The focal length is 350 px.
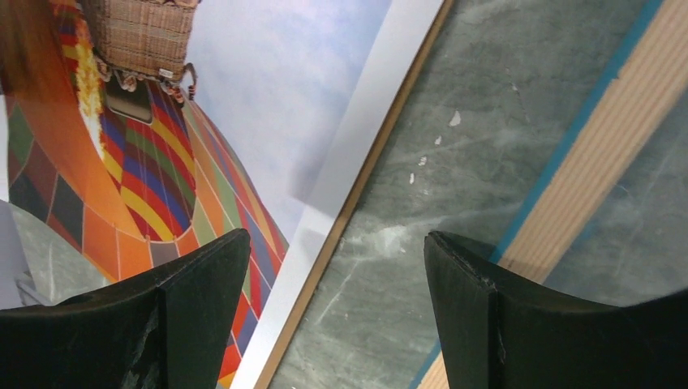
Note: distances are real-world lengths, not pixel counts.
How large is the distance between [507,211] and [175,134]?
0.178 metres

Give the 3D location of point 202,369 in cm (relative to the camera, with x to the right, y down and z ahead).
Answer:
(-4.3, 5.1, 10.2)

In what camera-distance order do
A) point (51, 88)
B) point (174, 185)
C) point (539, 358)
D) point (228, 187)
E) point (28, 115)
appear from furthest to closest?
point (28, 115), point (51, 88), point (174, 185), point (228, 187), point (539, 358)

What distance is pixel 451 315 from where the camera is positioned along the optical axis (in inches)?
4.29

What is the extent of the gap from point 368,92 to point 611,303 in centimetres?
12.2

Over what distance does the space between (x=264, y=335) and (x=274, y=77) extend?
6.29 inches

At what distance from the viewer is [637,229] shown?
4.61 inches

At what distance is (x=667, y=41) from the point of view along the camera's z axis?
90 millimetres

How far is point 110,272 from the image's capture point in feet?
0.956

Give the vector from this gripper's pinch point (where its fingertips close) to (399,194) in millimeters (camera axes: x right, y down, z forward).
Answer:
(27, -18, 4)

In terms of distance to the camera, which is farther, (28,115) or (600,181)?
(28,115)

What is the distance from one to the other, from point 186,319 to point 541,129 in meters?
0.125

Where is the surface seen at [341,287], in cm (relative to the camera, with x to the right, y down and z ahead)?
(-0.5, 5.0, 18.7)

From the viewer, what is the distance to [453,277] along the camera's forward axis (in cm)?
10.7

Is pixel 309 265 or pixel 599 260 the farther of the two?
pixel 309 265

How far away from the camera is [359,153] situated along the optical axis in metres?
0.153

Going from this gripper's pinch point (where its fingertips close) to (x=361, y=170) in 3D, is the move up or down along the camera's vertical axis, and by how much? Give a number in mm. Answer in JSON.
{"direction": "up", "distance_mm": 29}

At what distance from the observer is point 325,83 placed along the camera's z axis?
5.86 inches

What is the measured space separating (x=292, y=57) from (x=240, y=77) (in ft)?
0.104

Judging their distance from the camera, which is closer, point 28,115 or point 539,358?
point 539,358

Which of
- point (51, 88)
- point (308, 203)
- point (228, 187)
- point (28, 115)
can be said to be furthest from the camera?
point (28, 115)

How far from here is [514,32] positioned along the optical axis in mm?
114

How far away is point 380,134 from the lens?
14.6cm

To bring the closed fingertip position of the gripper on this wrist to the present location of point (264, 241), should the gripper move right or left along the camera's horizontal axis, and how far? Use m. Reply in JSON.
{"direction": "left", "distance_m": 0.042}

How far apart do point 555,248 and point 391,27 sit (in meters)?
0.097

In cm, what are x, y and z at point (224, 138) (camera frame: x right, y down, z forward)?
(-6.6, -2.8, 18.5)

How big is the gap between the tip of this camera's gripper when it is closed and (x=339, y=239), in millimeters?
27
